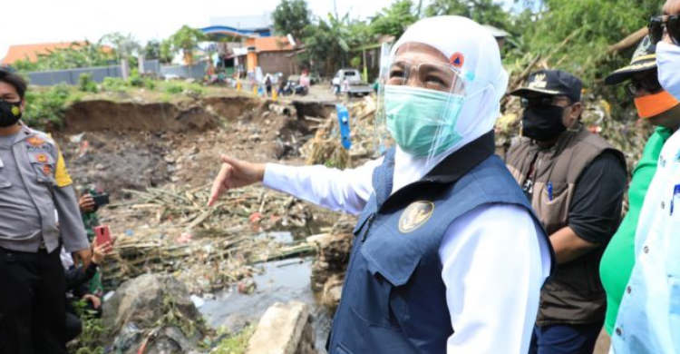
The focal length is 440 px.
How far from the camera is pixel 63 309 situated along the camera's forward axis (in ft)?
10.4

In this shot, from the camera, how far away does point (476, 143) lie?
123cm

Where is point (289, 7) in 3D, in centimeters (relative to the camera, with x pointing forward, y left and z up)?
(3494, 402, 1350)

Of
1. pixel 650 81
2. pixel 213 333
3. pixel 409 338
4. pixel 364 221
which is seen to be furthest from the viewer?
pixel 213 333

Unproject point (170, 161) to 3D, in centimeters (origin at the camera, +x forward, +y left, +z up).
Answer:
(1437, 555, 52)

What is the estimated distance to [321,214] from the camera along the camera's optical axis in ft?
31.6

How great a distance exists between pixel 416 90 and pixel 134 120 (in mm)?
16117

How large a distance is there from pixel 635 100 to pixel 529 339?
1.48 meters

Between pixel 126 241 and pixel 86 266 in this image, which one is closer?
pixel 86 266

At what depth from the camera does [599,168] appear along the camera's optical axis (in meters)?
2.14

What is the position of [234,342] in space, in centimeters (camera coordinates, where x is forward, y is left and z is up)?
(311, 75, -118)

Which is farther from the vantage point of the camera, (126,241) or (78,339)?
(126,241)

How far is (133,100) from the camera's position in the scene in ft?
51.0

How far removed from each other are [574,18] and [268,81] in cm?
1787

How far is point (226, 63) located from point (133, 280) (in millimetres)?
36490

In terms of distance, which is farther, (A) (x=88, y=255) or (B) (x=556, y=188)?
(A) (x=88, y=255)

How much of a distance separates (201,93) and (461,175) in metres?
17.7

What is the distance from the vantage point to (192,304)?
421 centimetres

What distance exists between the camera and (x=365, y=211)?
1.44 meters

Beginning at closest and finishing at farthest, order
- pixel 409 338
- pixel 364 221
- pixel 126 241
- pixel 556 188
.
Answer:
pixel 409 338 < pixel 364 221 < pixel 556 188 < pixel 126 241

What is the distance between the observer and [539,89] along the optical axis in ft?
7.90

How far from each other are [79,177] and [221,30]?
27.9 metres

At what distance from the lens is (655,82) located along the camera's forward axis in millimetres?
1837
